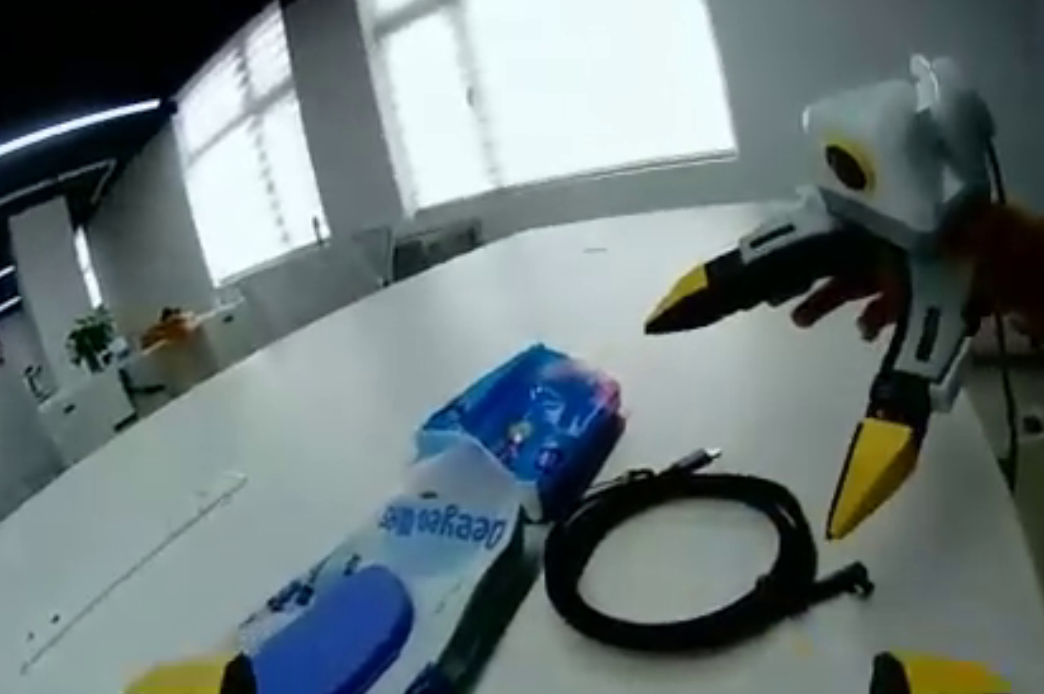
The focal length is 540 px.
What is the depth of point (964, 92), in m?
0.137
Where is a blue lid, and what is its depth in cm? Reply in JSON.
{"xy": [340, 644], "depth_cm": 20.5}
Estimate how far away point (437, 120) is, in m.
2.381
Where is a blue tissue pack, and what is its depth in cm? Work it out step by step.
Location: (543, 414)
Opposite edges: (464, 391), (601, 462)
Span in the image = √((601 - 464)² + (462 - 391)²) = 154 px
Physical span ≈ 9.5 cm
Distance from the camera = focal length · physical span / span in the image = 540 · 9.5 / 154 = 33.3 cm
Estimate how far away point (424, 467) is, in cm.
31.2
